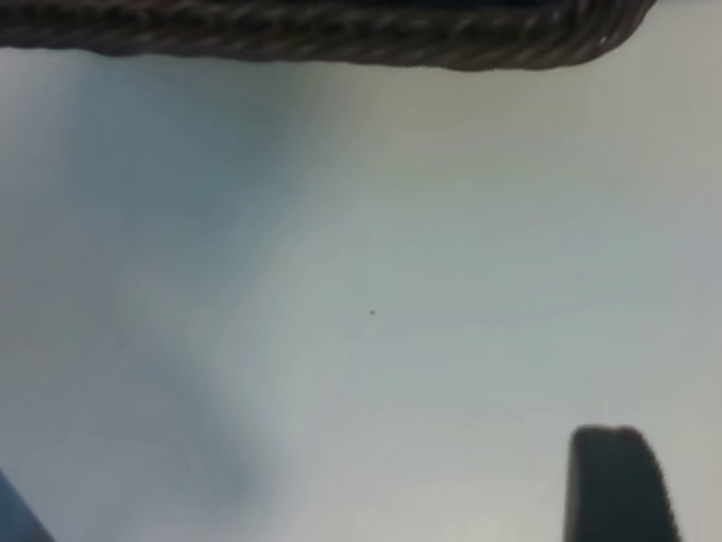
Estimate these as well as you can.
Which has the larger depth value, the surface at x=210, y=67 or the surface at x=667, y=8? The surface at x=210, y=67, I'd say.
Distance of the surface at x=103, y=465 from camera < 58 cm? Yep.
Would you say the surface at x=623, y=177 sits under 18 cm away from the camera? Nope.
